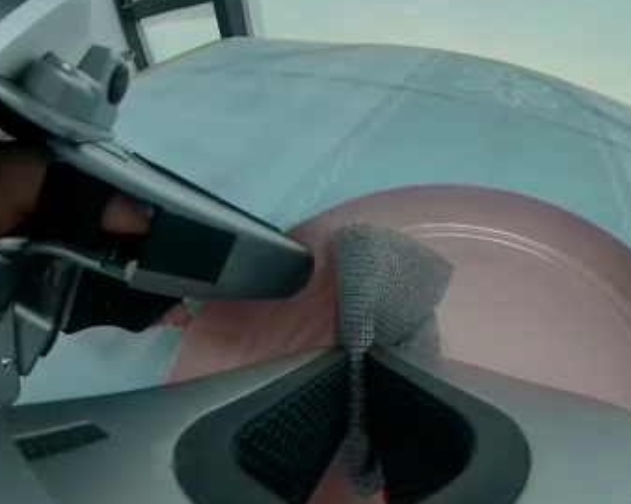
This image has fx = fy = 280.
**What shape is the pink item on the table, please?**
Round

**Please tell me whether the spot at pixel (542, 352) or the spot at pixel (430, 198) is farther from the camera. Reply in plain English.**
The spot at pixel (430, 198) is farther.

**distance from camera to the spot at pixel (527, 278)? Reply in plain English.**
I'd estimate 0.13 meters.

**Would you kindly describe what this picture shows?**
A gripper pinches a grey knitted cloth above a round pink dish on a table with a light blue covering, while another hand-held device reaches in from the left.

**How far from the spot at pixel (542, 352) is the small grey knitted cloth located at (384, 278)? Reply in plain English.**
Roughly 0.09 meters in a straight line.

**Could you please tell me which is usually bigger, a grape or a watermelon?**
A watermelon is usually much bigger than a grape.

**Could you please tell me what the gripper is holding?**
A grey knitted cloth

